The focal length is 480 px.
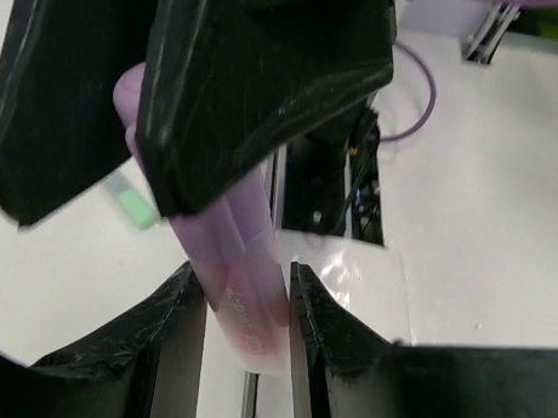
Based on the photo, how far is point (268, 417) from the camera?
0.407 m

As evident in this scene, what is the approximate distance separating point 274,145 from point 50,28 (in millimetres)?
43

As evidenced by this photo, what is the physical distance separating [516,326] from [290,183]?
0.286 m

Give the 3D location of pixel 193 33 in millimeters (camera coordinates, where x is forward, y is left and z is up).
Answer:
(65, 12, 24)

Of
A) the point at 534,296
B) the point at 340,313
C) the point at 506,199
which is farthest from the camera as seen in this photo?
the point at 506,199

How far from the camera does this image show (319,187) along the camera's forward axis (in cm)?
55.0

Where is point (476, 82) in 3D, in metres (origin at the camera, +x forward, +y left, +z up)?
(0.712, -0.291, 0.186)

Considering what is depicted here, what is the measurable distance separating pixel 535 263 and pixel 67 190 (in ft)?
1.903

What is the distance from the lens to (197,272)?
5.23 inches

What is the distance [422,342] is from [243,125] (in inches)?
17.76

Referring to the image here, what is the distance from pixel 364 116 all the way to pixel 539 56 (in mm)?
477

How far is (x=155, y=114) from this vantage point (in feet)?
0.200

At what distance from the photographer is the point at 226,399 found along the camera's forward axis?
0.415 metres

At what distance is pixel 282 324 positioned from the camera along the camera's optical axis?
15.0cm

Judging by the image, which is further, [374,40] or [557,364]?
[374,40]

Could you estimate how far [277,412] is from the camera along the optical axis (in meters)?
0.410

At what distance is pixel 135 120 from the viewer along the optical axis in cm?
9.0

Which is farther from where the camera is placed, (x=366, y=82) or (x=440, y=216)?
(x=440, y=216)

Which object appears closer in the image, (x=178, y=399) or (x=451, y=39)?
(x=178, y=399)

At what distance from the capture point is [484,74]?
725 mm

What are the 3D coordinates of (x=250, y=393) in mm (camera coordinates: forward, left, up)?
(420, 26, -165)

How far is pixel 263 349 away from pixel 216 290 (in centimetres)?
3.1

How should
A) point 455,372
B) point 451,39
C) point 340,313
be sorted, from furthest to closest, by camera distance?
point 451,39 → point 340,313 → point 455,372
